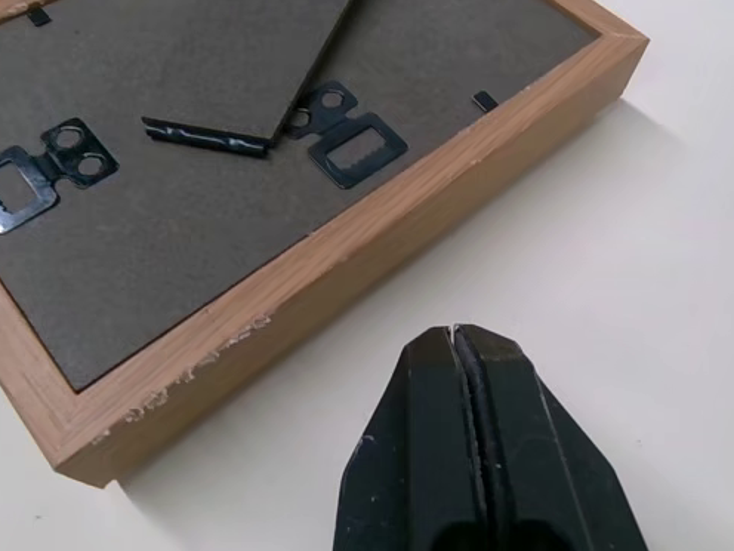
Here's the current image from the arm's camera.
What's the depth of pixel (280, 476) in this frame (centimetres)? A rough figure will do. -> 12 cm
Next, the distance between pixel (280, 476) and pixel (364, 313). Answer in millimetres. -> 42 mm
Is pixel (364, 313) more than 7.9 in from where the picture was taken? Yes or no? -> no
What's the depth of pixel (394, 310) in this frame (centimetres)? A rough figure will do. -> 14 cm
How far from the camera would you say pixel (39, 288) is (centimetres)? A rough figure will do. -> 12 cm
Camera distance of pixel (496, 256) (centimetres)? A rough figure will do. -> 15 cm
